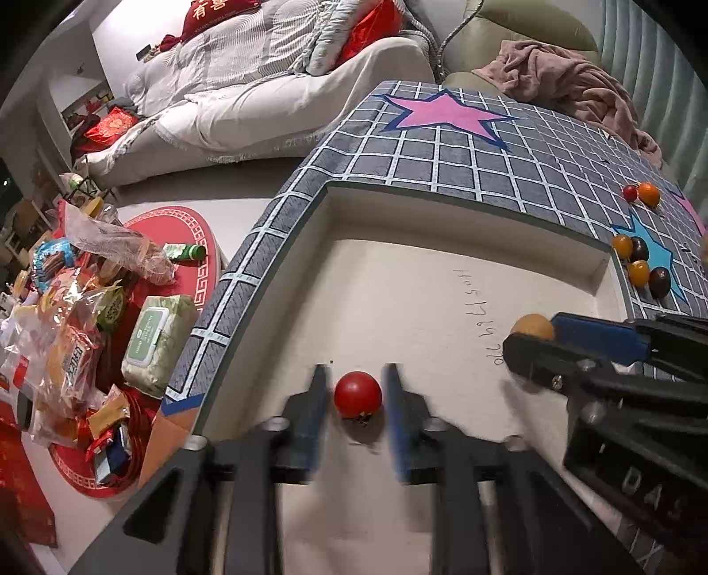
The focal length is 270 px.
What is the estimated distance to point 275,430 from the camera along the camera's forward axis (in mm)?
74

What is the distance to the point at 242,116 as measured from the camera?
827 millimetres

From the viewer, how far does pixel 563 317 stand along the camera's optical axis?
0.110m

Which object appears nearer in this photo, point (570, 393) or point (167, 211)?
point (570, 393)

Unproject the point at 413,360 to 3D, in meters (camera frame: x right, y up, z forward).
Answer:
(0.028, -0.029, 0.133)

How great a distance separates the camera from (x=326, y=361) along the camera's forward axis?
0.453 ft

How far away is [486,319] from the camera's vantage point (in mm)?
141

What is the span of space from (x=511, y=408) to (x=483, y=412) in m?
0.016

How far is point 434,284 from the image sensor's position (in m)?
0.156

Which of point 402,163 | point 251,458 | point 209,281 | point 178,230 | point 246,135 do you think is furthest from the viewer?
point 246,135

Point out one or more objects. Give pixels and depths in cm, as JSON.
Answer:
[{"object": "sofa", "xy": [265, 101], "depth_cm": 77.9}, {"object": "white tray", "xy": [398, 221], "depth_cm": 17.8}, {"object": "red cherry tomato", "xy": [358, 393], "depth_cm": 10.7}]

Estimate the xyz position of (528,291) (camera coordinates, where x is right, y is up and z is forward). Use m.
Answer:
(0.107, 0.007, 0.148)

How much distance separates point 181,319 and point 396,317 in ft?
1.134

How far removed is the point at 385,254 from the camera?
0.563 ft

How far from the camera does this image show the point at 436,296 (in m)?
0.152

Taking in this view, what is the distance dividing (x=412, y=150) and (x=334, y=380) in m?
0.236

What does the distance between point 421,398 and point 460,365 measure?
0.148ft

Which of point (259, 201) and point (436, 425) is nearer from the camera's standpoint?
point (436, 425)
